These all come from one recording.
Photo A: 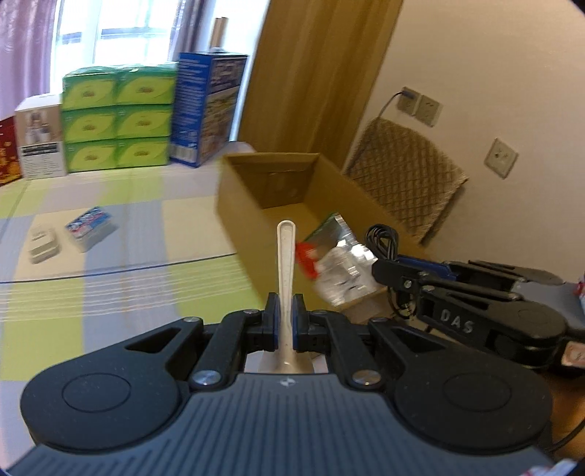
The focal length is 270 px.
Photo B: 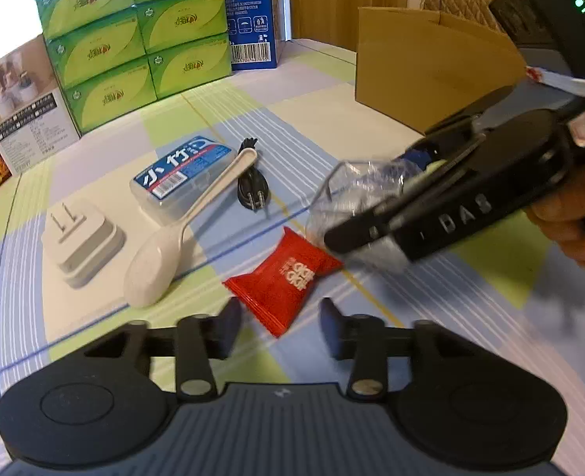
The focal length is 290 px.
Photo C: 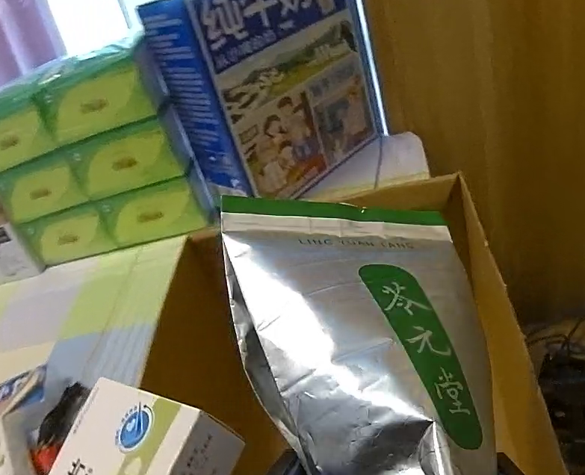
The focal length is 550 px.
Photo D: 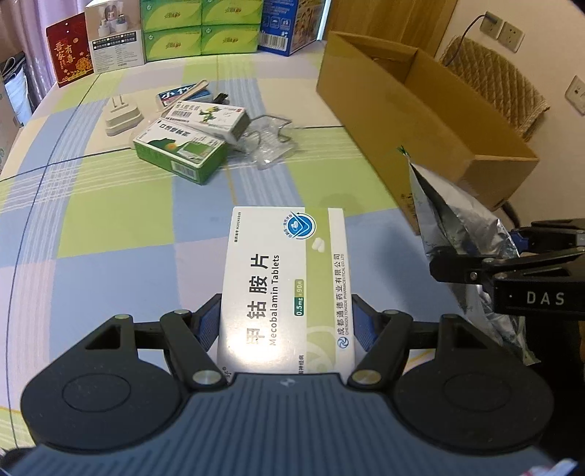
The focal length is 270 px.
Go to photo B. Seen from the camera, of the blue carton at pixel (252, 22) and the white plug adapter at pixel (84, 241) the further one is the blue carton.
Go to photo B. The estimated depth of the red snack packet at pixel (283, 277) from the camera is 6.8 inches.
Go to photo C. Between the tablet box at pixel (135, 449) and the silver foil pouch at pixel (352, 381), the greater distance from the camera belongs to the tablet box.
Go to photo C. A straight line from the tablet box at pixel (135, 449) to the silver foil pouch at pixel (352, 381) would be 3.9 inches long.
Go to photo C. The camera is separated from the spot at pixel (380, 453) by 4.2 inches.
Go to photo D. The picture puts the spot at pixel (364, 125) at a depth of 14.0 inches.
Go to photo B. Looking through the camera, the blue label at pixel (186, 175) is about 8.2 inches away.
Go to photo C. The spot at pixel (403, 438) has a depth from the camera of 4.1 inches.
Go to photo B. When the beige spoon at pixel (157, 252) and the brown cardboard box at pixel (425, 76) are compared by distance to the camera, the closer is the beige spoon.
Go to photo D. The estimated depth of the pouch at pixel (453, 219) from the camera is 5.6 inches.
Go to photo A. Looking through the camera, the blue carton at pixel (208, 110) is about 22.5 inches away.
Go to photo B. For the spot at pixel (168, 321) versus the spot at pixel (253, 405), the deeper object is the spot at pixel (168, 321).
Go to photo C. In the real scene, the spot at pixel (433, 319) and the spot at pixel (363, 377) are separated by 0.9 inches, point to point.
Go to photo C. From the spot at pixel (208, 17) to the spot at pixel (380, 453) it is 19.5 inches.
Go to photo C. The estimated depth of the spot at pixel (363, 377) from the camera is 4.4 inches.
